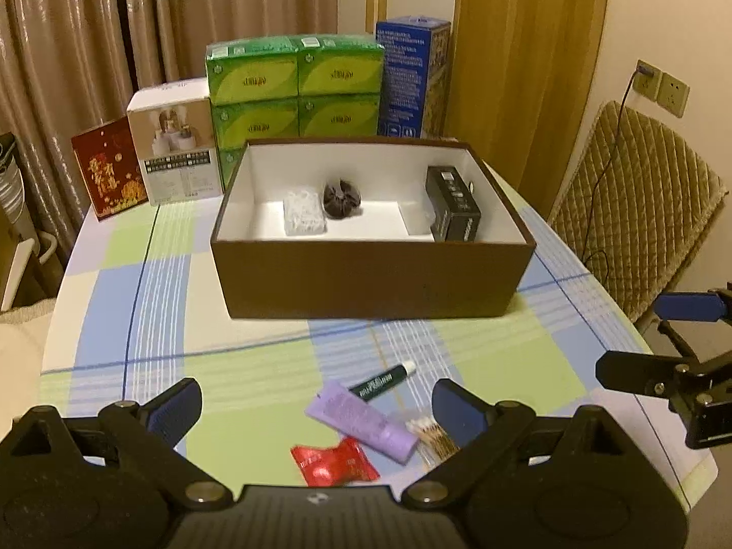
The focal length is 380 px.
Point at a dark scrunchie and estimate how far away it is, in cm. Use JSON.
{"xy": [341, 200], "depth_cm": 56.8}
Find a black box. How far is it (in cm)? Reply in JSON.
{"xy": [453, 210], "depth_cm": 45.9}
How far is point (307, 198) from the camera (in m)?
0.571
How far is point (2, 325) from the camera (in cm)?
75.6
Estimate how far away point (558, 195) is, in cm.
102.2
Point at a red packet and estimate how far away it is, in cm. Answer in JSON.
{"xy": [334, 461], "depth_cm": 29.4}
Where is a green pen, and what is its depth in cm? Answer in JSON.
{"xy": [382, 382], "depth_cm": 37.8}
